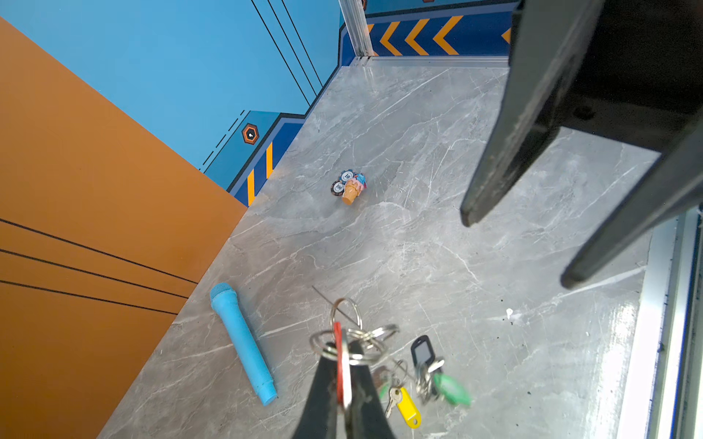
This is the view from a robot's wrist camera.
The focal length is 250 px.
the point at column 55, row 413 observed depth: 43.3 cm
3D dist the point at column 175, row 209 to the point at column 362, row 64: 62.2 cm
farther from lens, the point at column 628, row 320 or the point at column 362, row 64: The point at column 362, row 64
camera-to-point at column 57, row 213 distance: 36.9 cm
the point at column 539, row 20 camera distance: 7.9 cm
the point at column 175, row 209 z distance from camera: 50.0 cm
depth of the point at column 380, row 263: 44.7 cm
